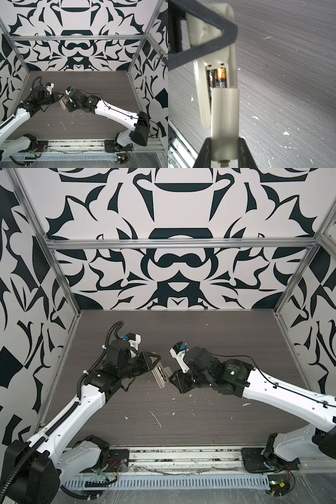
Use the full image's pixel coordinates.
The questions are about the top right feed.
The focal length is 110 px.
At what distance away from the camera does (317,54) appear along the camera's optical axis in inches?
12.40

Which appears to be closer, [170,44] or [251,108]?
[170,44]

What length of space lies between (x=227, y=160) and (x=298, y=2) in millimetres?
402

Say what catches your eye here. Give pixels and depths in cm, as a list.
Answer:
- remote control (200,86): 10.9 cm
- pale battery cover (225,114): 8.7 cm

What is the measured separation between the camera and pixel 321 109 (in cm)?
29.3

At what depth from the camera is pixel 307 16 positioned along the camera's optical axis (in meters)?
0.335

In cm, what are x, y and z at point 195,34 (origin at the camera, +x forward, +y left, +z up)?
(9.4, 5.4, 4.5)

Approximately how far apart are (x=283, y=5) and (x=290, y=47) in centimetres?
12.7

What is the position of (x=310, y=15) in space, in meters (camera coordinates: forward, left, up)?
(0.335, -0.147, 0.170)

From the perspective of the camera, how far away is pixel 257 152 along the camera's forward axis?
285mm

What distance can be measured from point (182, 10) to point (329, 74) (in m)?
0.322

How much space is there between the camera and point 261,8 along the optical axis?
355 mm

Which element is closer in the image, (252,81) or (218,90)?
(218,90)

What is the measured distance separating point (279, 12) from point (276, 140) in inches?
12.81

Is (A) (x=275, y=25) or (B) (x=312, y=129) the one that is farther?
(A) (x=275, y=25)

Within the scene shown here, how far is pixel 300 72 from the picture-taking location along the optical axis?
311 millimetres

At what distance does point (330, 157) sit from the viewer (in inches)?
10.86

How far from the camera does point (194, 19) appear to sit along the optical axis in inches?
3.56
